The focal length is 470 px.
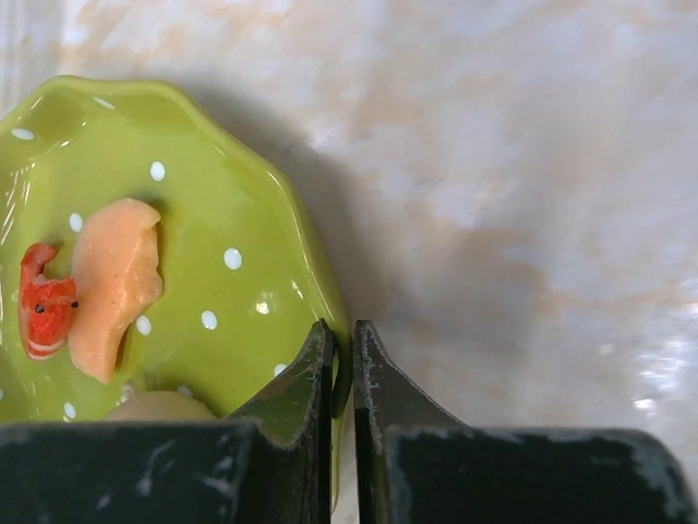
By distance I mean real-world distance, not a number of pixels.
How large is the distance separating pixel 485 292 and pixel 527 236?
20 mm

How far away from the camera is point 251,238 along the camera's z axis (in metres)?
0.16

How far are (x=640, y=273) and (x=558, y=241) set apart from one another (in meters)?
0.02

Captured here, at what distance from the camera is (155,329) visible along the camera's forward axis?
0.590 ft

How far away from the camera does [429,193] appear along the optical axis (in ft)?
0.46

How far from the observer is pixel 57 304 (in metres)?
0.17

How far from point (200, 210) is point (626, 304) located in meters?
0.14

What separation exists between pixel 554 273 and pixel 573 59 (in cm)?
5.7

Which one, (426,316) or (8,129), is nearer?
(426,316)

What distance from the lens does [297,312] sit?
154mm

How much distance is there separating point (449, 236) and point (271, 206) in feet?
0.19

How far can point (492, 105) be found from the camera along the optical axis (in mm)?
130

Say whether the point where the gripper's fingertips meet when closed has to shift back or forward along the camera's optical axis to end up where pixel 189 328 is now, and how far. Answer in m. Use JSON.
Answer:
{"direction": "forward", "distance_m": 0.024}

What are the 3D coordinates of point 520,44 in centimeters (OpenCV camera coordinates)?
(4.6, -5.8, 12.5)

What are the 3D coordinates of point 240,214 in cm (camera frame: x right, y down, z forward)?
(-3.6, -1.6, 15.9)

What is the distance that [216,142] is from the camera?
0.15 meters

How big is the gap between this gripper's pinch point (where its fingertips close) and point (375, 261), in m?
0.02

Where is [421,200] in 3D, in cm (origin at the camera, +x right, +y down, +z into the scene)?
(2.2, -1.9, 14.2)

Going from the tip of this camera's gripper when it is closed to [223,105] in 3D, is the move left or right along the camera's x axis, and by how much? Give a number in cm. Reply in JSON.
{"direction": "left", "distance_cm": 4.4}

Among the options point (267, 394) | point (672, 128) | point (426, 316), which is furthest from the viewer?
point (426, 316)

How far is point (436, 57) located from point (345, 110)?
0.104ft

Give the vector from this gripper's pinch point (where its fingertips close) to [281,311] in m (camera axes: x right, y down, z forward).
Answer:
(-0.022, -0.005, 0.007)

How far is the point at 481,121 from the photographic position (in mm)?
132

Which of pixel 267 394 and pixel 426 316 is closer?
pixel 267 394

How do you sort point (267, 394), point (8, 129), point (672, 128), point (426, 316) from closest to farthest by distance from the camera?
point (267, 394)
point (672, 128)
point (426, 316)
point (8, 129)

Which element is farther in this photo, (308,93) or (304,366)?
(308,93)

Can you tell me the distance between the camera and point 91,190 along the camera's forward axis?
18.6 cm
